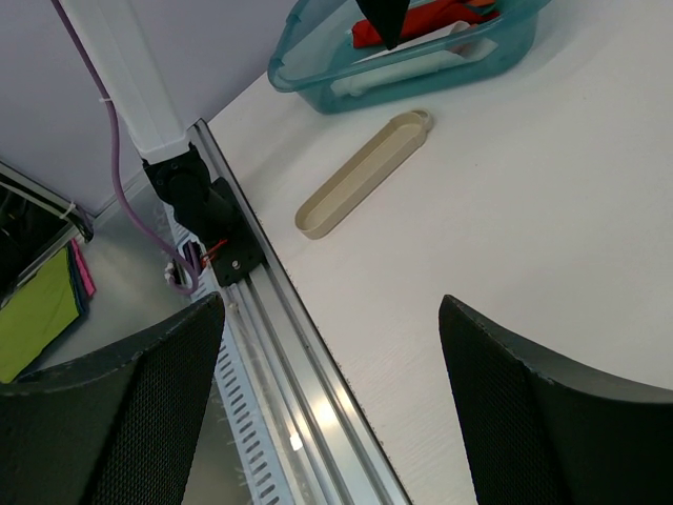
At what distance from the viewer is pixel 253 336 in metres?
0.467

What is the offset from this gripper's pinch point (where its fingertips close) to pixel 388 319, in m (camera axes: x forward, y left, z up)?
(0.247, -0.051, -0.047)

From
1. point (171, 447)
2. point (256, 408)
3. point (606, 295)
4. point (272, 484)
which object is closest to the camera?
point (171, 447)

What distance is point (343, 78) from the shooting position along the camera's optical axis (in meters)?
0.521

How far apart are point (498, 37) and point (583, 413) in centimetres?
47.6

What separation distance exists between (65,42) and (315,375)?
62.9cm

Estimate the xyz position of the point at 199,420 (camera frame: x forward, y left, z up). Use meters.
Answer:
(0.123, 0.042, -0.051)

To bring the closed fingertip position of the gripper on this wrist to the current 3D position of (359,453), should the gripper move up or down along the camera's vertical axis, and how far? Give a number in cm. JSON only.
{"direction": "down", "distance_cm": 15.4}

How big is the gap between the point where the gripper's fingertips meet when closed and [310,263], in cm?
32.9

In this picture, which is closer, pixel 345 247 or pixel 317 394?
pixel 317 394

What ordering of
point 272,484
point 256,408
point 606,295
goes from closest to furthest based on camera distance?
point 606,295, point 272,484, point 256,408

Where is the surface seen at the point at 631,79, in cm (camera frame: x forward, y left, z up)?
(39.2, -28.3, 16.6)

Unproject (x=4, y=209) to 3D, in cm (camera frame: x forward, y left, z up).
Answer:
(78.0, 63.9, 8.1)

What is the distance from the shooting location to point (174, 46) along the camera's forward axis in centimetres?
69.0

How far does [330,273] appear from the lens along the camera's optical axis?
0.456 metres

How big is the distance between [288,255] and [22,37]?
1.706 ft

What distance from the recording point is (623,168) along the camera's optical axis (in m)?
0.355

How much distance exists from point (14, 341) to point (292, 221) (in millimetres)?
561

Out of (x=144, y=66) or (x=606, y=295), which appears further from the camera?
(x=144, y=66)

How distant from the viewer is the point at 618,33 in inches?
16.70

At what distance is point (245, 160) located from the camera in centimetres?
64.3

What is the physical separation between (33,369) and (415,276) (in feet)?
2.080

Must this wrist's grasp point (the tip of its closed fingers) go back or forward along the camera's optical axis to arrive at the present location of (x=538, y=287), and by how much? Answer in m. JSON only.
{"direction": "forward", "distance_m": 0.193}

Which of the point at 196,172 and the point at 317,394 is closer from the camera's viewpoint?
the point at 317,394

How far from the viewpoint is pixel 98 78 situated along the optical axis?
0.397 metres

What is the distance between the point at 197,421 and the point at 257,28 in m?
0.759

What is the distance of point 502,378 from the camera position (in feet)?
0.303
